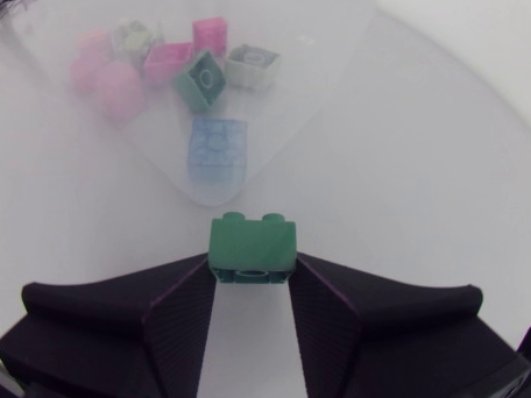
* **the green duplo brick est. width:** 0.031 metres
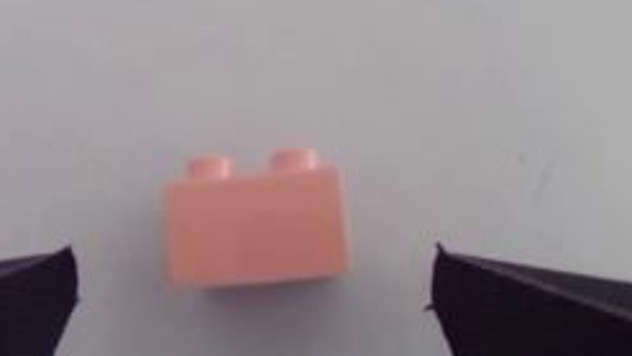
* **the orange brick est. width:** 0.019 metres
